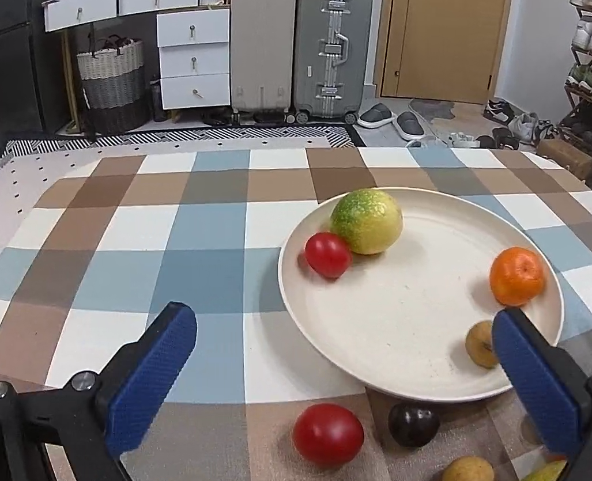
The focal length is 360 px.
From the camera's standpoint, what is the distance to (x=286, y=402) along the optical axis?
0.178m

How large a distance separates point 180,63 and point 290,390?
1.617m

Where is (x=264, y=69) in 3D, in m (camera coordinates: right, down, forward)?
(-0.163, -0.777, 1.493)

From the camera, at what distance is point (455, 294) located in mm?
232

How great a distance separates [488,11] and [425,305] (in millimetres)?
2414

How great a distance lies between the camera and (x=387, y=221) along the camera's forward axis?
0.236 m

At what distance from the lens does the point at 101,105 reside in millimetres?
1460

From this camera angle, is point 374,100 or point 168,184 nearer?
point 168,184

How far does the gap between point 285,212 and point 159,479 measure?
9.29 inches

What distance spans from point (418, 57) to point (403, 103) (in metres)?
0.332

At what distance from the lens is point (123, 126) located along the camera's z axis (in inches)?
61.03

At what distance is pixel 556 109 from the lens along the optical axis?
155.1 cm

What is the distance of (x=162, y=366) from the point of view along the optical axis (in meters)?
0.092

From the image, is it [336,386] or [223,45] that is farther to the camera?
[223,45]

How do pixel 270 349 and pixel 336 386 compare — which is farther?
pixel 270 349

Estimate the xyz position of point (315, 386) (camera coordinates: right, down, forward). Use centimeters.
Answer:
(0.9, 8.2, 18.6)

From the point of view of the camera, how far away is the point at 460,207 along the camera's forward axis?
28.2 centimetres

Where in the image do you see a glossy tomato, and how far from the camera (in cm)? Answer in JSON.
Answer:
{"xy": [328, 254], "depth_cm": 22.9}
